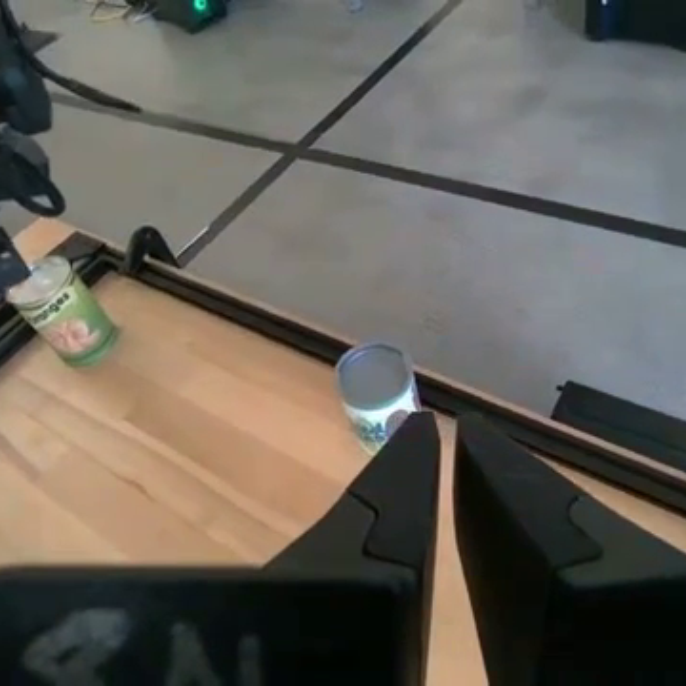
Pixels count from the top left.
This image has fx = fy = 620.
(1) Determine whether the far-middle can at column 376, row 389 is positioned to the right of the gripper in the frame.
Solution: no
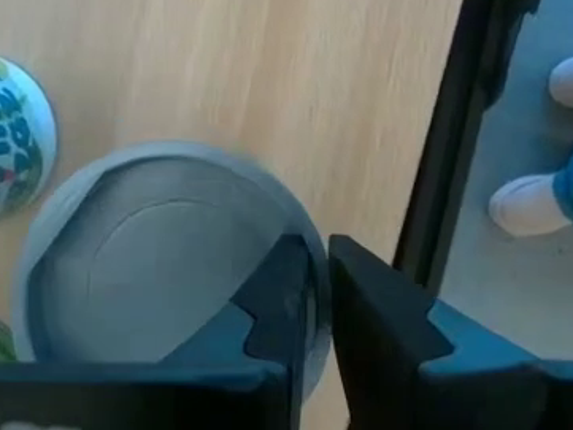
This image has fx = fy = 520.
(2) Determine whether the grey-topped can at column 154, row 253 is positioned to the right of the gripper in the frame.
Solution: no
